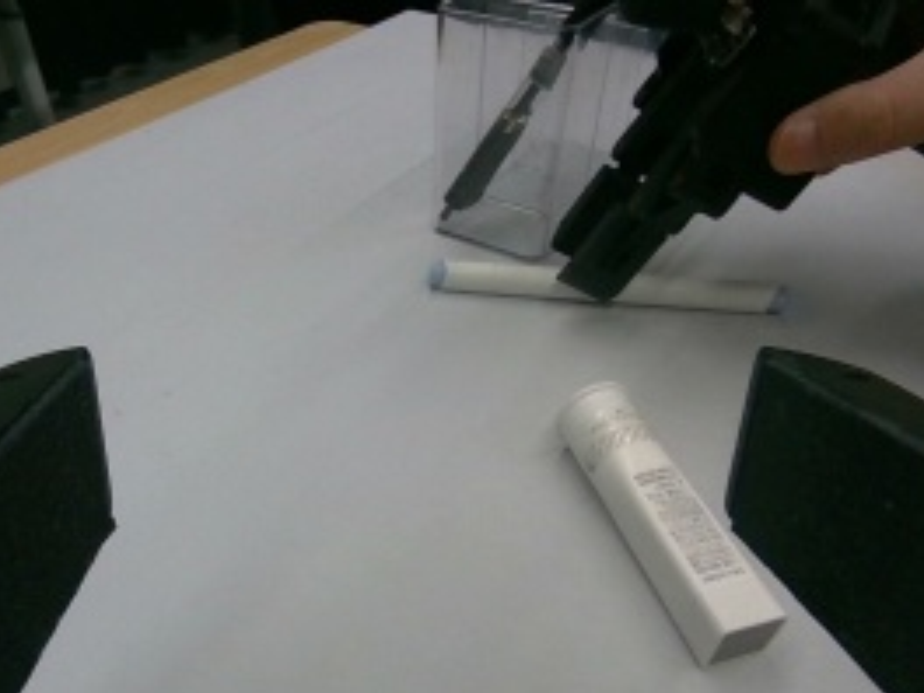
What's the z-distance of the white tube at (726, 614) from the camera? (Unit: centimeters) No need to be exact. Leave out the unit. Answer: 19
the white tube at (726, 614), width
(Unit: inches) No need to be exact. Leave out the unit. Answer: 1
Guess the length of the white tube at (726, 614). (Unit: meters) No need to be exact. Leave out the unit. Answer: 0.09
